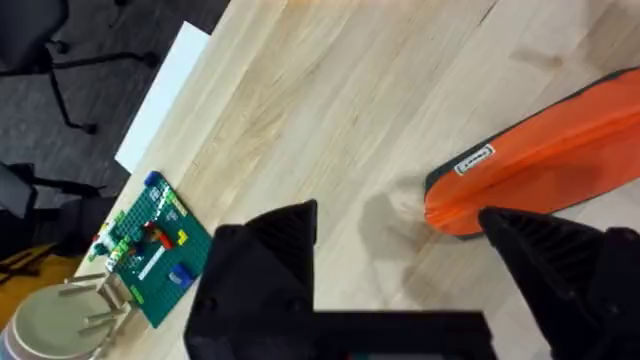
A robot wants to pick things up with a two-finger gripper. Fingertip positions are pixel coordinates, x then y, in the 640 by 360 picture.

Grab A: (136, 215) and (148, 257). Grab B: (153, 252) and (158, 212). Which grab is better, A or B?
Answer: B

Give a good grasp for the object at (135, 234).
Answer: [[153, 247], [158, 219]]

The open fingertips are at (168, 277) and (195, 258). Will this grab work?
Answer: Yes

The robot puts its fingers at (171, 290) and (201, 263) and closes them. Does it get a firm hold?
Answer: Yes

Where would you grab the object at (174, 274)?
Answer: [[172, 292], [195, 256]]

